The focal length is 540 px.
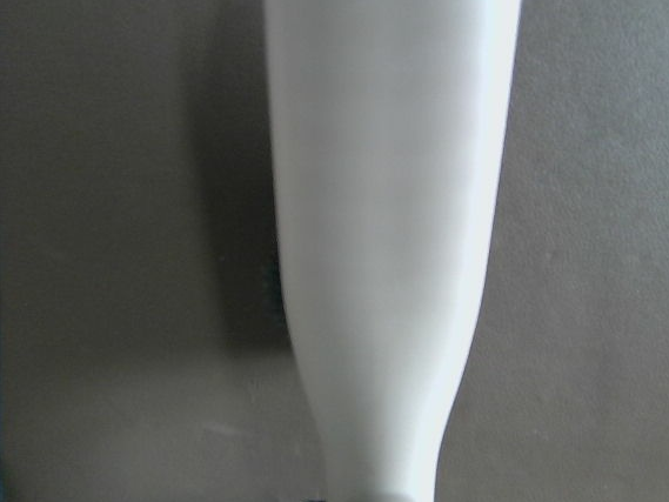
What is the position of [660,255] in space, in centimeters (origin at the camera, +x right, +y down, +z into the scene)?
(9.5, 0.1, 16.1)

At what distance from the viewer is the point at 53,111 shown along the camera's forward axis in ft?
0.486

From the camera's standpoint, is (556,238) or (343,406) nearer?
(343,406)

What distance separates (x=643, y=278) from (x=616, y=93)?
5.4 cm

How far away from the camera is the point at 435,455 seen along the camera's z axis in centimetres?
11.0

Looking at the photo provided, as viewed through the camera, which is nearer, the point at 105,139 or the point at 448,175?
the point at 448,175

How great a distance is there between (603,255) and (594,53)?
5.7 centimetres

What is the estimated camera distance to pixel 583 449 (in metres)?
0.171

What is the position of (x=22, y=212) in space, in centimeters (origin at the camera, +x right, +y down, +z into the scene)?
(-8.9, -1.1, 15.3)

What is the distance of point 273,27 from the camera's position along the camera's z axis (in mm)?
109

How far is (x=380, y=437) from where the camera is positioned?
4.11 inches

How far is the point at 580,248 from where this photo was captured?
0.160 meters

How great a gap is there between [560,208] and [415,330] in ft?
0.255

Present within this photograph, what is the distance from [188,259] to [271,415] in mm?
54

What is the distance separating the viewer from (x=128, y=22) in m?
0.145

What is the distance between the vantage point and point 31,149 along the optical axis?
0.492ft

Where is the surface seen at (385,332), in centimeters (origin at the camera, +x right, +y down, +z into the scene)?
(1.0, 1.5, 10.3)

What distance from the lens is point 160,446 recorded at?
0.166 m

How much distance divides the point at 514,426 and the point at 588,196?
0.072 meters

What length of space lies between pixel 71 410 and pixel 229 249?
0.070 metres

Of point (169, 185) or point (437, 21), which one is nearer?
point (437, 21)
